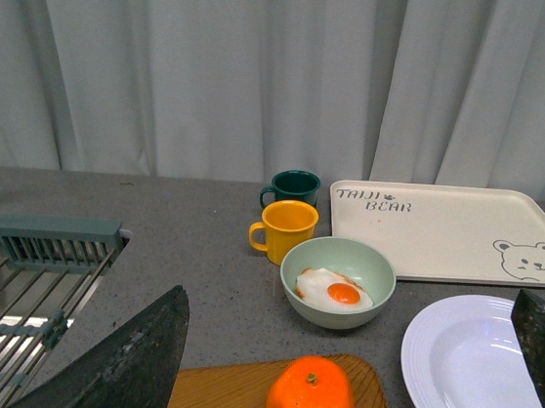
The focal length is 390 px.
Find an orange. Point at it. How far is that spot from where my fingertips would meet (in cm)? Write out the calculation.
Where the fingertips would meet: at (351, 300), depth ≈ 10.2 cm
Orange: at (311, 404), depth ≈ 30.0 cm
Forward = object depth − fingertip depth = 30.0 − 10.2 = 19.8 cm
Right of the fingertips ≈ -1.1 cm
Down from the fingertips ≈ 11.7 cm
Straight-line distance = √(forward² + right² + down²) = √(19.8² + (-1.1)² + 11.7²) = 23.0 cm
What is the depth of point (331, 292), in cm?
46.2
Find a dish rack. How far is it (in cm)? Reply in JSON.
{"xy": [49, 272], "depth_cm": 59.7}
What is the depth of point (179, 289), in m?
0.099
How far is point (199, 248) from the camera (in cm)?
56.9
